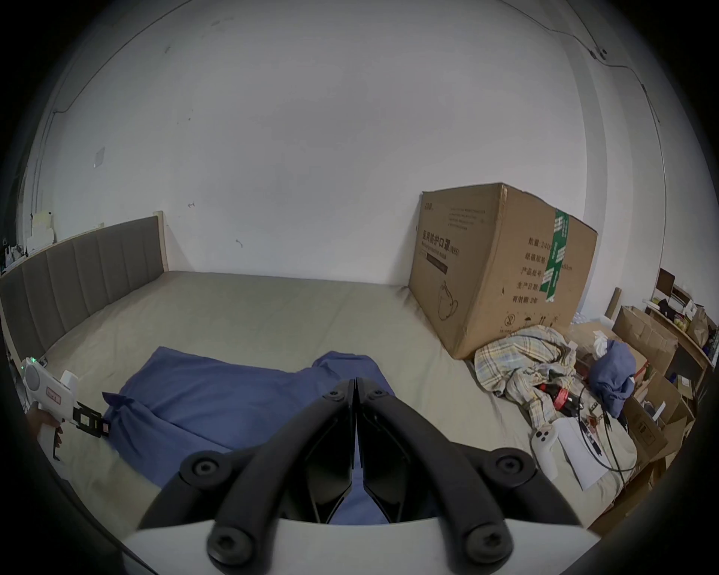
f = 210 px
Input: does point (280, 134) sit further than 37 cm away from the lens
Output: Yes.
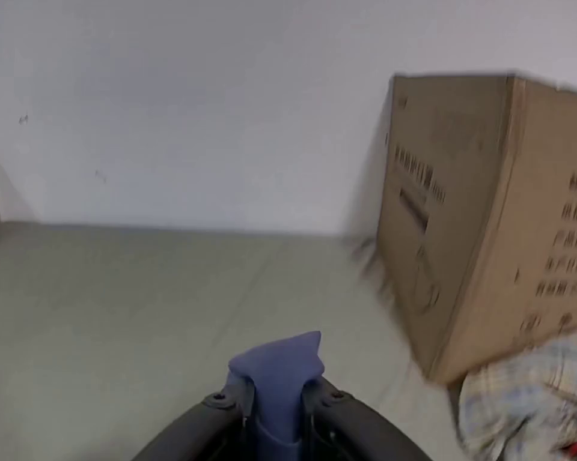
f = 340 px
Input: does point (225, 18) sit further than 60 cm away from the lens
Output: Yes.
